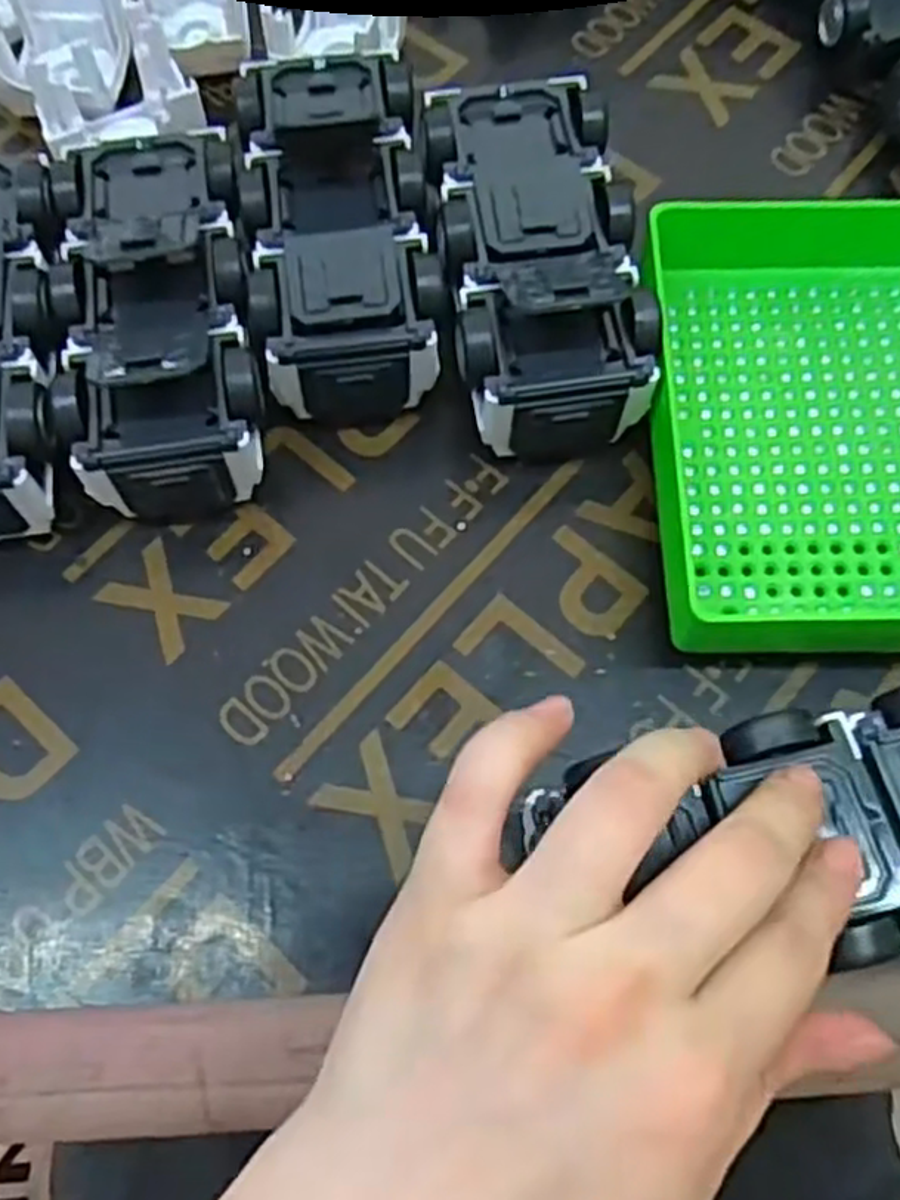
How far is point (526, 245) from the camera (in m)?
0.29
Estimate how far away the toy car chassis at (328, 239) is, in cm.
33.0
